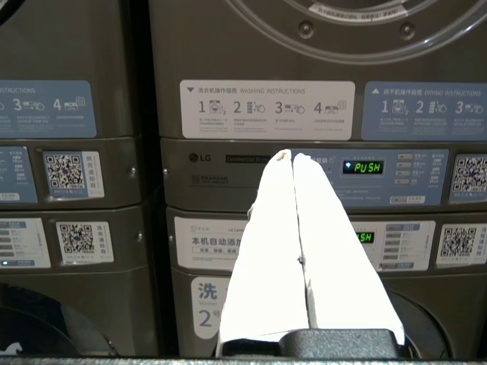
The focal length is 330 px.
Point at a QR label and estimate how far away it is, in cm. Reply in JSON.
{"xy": [84, 236], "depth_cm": 62.9}
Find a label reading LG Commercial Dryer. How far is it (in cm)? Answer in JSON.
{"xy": [235, 109], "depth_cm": 55.1}
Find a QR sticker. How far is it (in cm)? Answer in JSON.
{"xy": [472, 171], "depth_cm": 59.0}
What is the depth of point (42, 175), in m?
0.590
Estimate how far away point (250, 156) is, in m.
0.573
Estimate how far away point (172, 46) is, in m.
0.528
